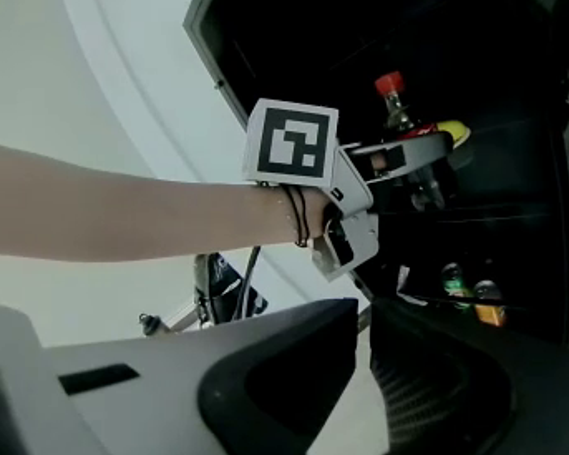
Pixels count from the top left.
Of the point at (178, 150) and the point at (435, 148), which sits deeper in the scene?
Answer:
The point at (178, 150).
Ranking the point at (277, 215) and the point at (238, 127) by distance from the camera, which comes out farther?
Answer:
The point at (238, 127).
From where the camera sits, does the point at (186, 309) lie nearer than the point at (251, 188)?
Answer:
No.
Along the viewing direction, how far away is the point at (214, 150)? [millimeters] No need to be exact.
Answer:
Approximately 742 mm.
